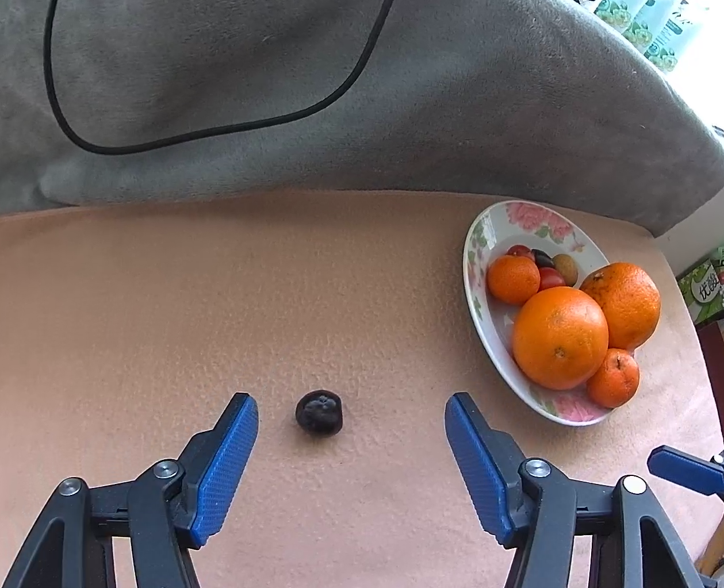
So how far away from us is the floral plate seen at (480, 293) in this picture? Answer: 8.7 inches
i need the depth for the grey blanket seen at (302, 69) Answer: 6.6 inches
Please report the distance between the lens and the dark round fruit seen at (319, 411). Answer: 6.1 inches
